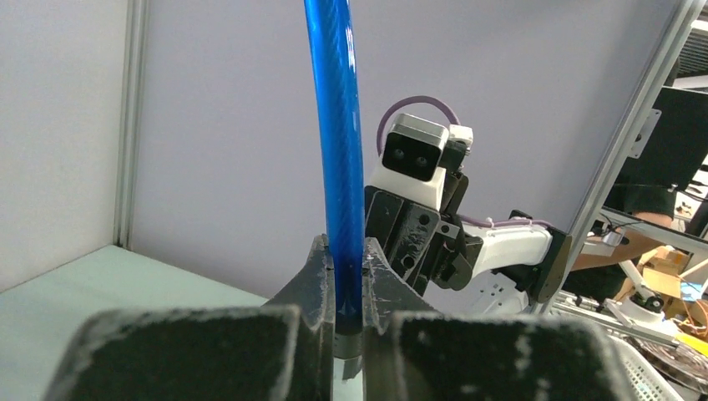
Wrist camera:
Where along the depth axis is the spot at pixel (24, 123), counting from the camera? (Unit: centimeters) The depth at the spot at pixel (24, 123) is 62.4 centimeters.
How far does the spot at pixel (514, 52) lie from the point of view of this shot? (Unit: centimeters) The spot at pixel (514, 52) is at a depth of 67.3 centimeters.
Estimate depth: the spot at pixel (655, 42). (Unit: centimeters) The spot at pixel (655, 42) is at a depth of 63.3 centimeters.
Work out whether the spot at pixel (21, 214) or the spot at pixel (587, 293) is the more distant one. Of the two, the spot at pixel (21, 214) and the spot at pixel (587, 293), the farther is the spot at pixel (587, 293).
